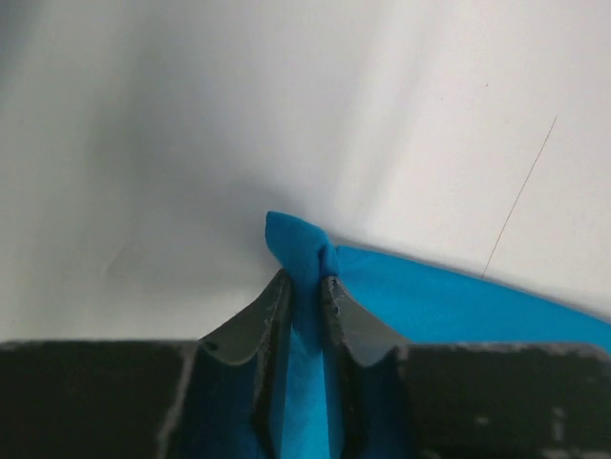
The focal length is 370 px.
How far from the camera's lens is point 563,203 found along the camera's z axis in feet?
0.577

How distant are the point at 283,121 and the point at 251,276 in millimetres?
60

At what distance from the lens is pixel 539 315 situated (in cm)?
18.8

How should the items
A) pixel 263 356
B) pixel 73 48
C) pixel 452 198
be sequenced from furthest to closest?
pixel 452 198
pixel 73 48
pixel 263 356

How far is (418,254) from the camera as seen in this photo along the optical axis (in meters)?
0.163

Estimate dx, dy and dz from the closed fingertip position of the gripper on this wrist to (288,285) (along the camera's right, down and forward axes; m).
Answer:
(-0.004, 0.002, -0.026)

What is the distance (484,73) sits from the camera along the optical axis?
149mm

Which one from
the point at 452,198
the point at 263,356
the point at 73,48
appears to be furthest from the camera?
the point at 452,198

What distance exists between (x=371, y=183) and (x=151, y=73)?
0.088 meters

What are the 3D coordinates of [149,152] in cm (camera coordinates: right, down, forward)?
(-5.4, -2.5, 12.6)

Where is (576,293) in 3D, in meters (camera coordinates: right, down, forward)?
(0.142, 0.035, 0.194)

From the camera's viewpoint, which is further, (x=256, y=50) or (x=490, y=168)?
(x=490, y=168)

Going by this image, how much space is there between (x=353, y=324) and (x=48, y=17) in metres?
0.124

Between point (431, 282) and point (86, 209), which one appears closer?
point (86, 209)

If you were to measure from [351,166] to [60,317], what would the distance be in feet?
0.397

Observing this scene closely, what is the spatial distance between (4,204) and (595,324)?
27.5cm

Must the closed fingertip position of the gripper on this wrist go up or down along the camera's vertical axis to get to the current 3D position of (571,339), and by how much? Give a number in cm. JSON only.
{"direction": "down", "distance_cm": 4.3}

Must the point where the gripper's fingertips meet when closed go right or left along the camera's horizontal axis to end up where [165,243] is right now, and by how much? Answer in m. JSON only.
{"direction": "left", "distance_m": 0.050}

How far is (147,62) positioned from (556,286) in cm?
21.0

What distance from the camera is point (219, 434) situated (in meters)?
0.044

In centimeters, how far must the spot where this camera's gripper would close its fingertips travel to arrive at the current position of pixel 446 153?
7.7

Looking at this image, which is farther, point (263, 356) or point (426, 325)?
point (426, 325)

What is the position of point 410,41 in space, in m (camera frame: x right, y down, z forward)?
(0.039, -0.069, 0.138)

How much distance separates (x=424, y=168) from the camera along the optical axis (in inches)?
6.02

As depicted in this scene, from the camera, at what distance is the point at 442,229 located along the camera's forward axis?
0.163 metres

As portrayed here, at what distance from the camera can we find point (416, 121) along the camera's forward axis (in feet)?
0.482

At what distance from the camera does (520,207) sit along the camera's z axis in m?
0.170
